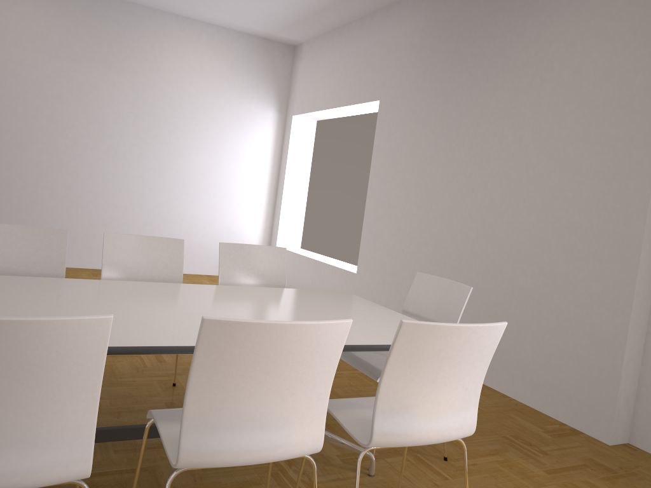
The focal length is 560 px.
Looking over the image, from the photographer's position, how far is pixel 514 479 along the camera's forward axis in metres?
2.86

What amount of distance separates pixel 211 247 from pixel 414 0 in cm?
433

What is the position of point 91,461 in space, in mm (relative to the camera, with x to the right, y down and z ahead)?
(-622, 610, 1497)

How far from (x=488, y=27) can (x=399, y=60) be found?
1.29 m

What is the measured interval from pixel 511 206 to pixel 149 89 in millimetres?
5185

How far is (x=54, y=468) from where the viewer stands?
56.6 inches

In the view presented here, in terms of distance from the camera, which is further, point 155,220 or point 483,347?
point 155,220

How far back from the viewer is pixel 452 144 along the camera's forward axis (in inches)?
199

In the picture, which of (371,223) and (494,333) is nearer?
(494,333)

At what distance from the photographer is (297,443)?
1.76 m

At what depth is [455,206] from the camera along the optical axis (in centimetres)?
495

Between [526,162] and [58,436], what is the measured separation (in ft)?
12.3

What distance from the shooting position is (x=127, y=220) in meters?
7.55

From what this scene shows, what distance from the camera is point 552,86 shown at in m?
4.14

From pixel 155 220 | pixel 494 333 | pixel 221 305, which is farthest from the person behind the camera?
pixel 155 220

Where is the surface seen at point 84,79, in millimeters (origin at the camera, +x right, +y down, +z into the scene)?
(-3048, -1935, 7121)

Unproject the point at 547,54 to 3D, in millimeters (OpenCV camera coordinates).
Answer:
(1658, -1323, 4206)

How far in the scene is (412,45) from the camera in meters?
5.74

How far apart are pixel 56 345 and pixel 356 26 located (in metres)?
6.18

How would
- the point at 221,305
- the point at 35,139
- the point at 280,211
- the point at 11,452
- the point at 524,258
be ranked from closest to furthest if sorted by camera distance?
the point at 11,452 < the point at 221,305 < the point at 524,258 < the point at 35,139 < the point at 280,211

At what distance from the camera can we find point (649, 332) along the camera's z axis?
3.53 m

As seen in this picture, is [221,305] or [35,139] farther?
[35,139]

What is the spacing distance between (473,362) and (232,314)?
3.52 feet
